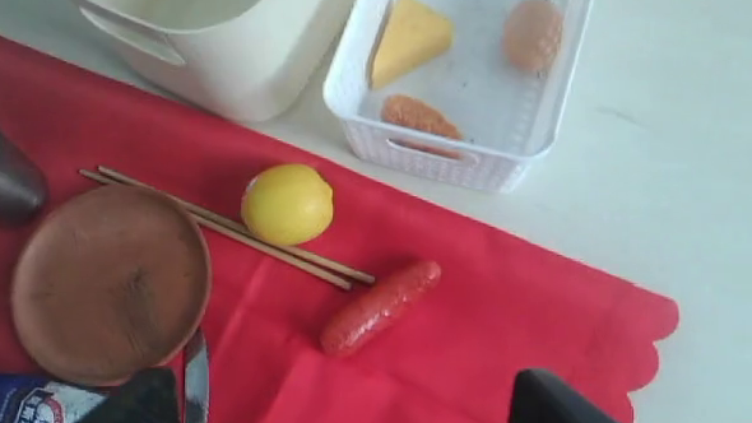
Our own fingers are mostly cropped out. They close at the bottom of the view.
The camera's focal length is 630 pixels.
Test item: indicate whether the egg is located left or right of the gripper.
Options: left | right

right

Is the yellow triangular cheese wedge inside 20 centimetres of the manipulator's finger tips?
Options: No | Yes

No

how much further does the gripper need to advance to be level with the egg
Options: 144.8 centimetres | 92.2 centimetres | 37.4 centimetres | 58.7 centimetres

37.4 centimetres

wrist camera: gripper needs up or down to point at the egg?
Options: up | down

up

